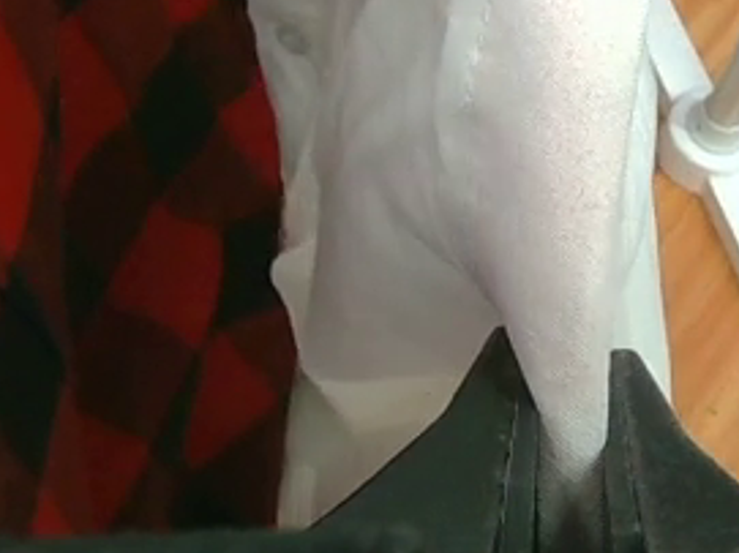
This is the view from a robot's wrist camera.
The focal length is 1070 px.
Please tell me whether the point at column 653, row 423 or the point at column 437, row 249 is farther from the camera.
point at column 437, row 249
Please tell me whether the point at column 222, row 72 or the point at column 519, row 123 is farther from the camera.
point at column 222, row 72
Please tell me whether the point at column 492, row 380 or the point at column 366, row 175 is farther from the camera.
point at column 366, row 175
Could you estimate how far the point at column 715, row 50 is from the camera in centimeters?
63.3
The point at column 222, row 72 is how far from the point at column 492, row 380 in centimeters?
26.3
